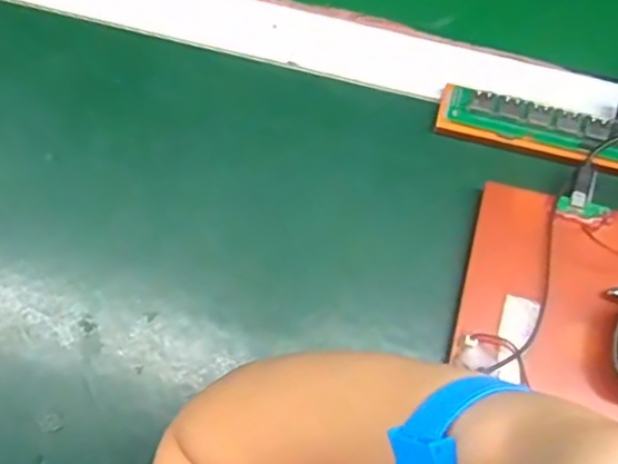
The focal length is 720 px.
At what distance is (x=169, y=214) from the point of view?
0.44m

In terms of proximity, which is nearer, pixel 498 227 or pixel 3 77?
pixel 498 227

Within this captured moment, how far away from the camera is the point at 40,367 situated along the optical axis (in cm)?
40.0

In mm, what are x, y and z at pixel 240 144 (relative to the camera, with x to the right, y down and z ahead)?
(-43, -54, 451)

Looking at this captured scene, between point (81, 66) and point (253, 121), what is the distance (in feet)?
0.38

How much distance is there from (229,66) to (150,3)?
0.07 m

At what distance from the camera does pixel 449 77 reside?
1.505 ft

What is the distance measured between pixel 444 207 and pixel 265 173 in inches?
4.39

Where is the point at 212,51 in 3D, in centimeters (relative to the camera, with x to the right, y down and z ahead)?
(-6.0, -11.3, 45.8)

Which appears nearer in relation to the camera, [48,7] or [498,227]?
[498,227]

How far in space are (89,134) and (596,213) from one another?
30.9 centimetres

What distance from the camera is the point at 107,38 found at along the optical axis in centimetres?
46.0

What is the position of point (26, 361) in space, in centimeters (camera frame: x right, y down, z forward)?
(-16.1, 7.3, 40.1)

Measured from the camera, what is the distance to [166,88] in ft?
1.49

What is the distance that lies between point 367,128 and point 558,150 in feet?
0.38

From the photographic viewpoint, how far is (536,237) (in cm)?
40.7

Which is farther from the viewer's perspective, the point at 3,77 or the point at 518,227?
the point at 3,77

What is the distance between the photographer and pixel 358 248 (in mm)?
434

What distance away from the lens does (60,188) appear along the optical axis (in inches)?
17.45

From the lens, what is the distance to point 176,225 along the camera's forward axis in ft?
1.45

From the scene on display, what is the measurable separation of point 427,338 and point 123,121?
0.23m
